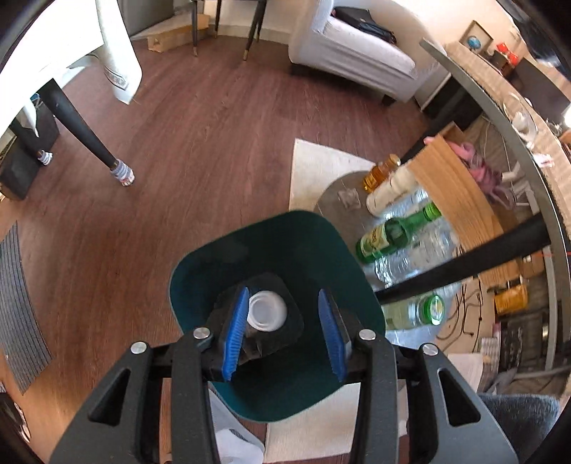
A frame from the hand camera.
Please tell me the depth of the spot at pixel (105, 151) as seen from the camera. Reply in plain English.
From the viewpoint of this photo, the spot at pixel (105, 151) is 38.5 centimeters away.

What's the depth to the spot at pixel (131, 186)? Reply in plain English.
Relative to the camera, the spot at pixel (131, 186) sits at a depth of 52.8 centimeters.

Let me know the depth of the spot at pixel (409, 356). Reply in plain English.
The spot at pixel (409, 356) is at a depth of 6.7 centimeters.

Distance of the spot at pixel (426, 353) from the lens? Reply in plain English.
The camera sees the spot at pixel (426, 353) at a depth of 6.1 centimeters.

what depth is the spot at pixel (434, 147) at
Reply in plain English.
The range from the camera to the spot at pixel (434, 147) is 22.5 centimeters.

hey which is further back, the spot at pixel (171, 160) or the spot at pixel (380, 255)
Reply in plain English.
For the spot at pixel (171, 160) versus the spot at pixel (380, 255), the deeper object is the spot at pixel (171, 160).

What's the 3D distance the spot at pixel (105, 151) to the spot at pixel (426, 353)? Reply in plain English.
The distance separating the spot at pixel (105, 151) and the spot at pixel (426, 353) is roughly 65.0 centimeters.

